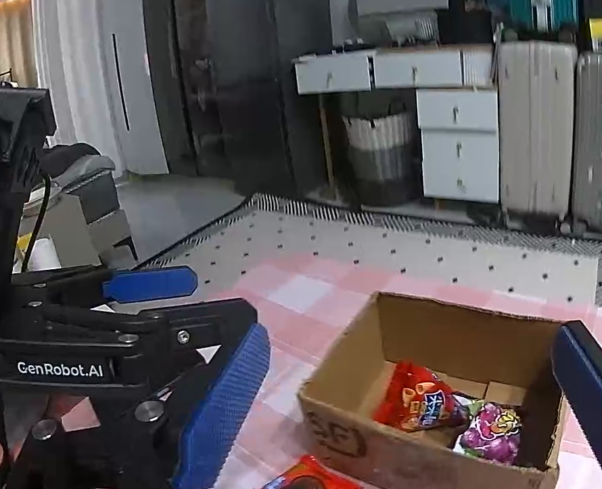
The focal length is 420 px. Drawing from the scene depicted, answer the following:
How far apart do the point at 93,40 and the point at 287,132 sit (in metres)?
2.33

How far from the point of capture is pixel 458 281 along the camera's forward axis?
52.13 inches

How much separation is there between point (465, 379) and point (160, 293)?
31.1 centimetres

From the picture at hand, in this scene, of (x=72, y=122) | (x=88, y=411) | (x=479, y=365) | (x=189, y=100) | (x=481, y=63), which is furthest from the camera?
(x=72, y=122)

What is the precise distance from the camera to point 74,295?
21.0 centimetres

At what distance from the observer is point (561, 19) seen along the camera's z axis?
1.14 m

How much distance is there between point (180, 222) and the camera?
2372 mm

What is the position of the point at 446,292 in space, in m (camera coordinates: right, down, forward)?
(0.201, 0.069, 0.553)

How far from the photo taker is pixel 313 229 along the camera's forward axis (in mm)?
1921

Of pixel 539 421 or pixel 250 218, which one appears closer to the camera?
pixel 539 421

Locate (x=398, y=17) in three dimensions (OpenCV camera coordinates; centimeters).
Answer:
(45.0, -118.3, 189.1)

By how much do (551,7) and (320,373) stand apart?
153.1 cm

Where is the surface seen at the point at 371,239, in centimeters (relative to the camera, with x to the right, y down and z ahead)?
(29.4, -2.2, 173.1)

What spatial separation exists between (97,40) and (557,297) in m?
3.80

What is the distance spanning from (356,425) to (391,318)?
0.16m

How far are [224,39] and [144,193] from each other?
4.680 feet

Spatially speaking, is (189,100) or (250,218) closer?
(250,218)

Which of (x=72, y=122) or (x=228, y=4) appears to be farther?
(x=72, y=122)

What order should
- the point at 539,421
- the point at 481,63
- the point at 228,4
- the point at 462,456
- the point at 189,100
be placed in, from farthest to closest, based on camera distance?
1. the point at 189,100
2. the point at 228,4
3. the point at 481,63
4. the point at 539,421
5. the point at 462,456

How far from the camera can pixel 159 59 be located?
268.2 centimetres

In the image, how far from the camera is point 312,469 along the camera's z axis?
327 mm

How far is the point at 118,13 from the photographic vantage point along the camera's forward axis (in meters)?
2.81

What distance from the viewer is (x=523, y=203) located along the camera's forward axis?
1.52 meters
